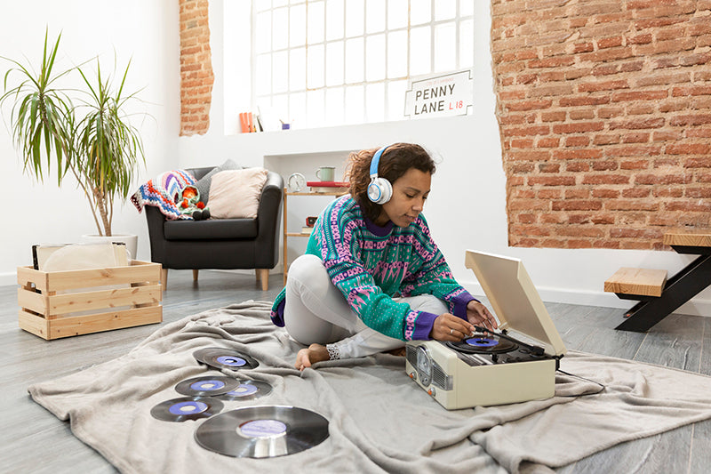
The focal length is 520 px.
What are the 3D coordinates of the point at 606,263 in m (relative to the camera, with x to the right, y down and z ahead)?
(1.45, 0.15, 2.99)

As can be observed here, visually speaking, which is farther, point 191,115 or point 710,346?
point 191,115

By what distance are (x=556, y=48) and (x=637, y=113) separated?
61 cm

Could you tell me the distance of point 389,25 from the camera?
402cm

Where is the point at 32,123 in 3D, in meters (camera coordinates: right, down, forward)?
(-1.84, -0.65, 2.95)

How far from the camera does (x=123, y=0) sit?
4.36 m

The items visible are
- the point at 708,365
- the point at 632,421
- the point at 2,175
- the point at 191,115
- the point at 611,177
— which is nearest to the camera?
the point at 632,421

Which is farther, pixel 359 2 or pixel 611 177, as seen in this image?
pixel 359 2

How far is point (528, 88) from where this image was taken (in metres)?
3.19

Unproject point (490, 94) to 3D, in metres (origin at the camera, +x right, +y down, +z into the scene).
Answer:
(0.86, -0.91, 3.31)

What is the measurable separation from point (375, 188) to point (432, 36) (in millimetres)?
2742

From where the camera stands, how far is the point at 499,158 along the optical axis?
10.8 feet

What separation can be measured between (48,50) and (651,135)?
159 inches

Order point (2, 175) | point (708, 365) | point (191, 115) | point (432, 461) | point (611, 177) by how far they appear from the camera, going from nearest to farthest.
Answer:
1. point (432, 461)
2. point (708, 365)
3. point (611, 177)
4. point (2, 175)
5. point (191, 115)

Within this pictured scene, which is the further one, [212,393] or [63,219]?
[63,219]

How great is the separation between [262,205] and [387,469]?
249 cm

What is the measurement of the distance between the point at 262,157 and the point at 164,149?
1.06m

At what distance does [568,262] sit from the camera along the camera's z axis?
10.2 ft

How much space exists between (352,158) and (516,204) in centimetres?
185

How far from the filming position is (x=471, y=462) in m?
1.03

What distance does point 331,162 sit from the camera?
13.5 feet

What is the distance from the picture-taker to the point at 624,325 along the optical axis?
2385mm

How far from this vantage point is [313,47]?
4.40 meters
